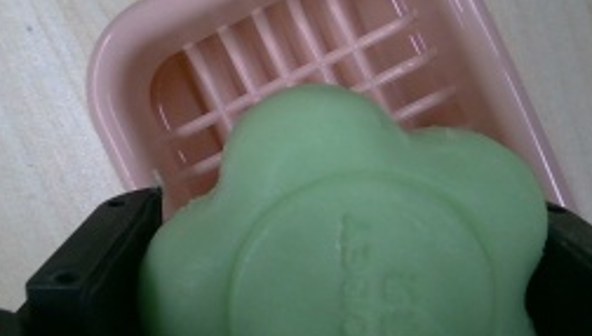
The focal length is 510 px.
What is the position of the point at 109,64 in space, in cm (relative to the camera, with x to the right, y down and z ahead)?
(-3.9, -2.2, 10.6)

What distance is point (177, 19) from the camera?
10.6 centimetres

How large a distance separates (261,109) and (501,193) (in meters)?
0.036

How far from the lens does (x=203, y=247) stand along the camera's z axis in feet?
0.227

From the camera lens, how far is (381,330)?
6.7cm

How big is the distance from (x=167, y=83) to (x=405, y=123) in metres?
0.057

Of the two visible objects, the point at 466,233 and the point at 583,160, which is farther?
the point at 583,160

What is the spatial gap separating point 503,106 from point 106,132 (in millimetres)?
83

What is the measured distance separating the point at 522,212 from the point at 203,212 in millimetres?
46

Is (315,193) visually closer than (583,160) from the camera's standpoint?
Yes

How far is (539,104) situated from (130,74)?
0.106m

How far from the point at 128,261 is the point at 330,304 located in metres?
0.031

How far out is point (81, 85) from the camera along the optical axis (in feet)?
0.453

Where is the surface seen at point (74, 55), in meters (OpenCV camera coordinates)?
(-0.061, -0.031, 0.138)

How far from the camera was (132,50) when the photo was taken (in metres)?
0.106

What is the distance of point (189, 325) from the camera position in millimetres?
69

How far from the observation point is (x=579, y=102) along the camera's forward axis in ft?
0.461

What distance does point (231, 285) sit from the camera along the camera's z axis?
0.067 metres

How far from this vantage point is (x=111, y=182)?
14.0cm

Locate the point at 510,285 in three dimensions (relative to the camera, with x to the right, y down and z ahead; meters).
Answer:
(0.031, 0.017, 0.074)

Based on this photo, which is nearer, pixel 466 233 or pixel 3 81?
pixel 466 233
